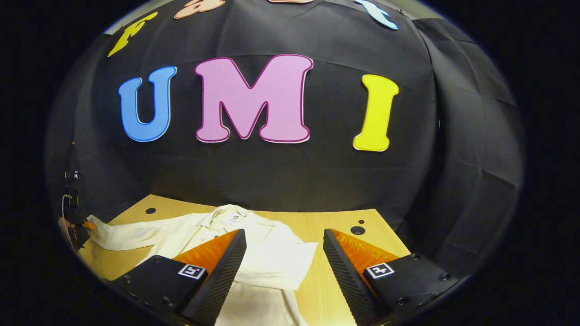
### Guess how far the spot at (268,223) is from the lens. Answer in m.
0.518

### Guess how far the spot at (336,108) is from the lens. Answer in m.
0.467

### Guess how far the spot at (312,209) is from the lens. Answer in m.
0.626

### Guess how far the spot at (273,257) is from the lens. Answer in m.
0.346

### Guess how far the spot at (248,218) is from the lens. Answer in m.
0.552

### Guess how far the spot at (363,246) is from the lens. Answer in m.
0.098

